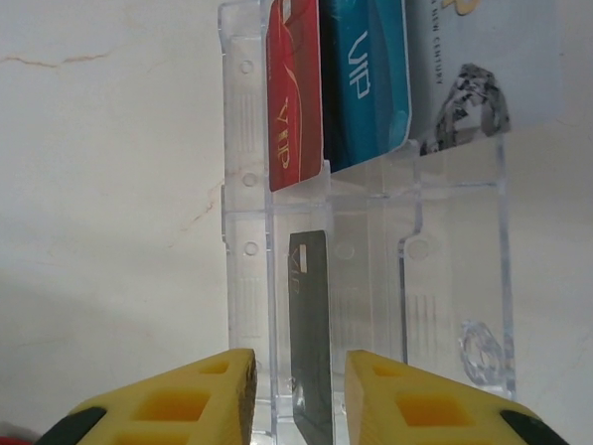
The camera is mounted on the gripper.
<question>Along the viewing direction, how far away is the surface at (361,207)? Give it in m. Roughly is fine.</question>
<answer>0.20 metres</answer>
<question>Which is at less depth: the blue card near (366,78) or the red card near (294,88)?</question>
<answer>the blue card</answer>
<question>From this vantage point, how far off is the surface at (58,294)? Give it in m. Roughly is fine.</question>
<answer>0.22 metres</answer>
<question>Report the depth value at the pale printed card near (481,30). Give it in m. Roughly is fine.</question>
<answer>0.10 metres</answer>
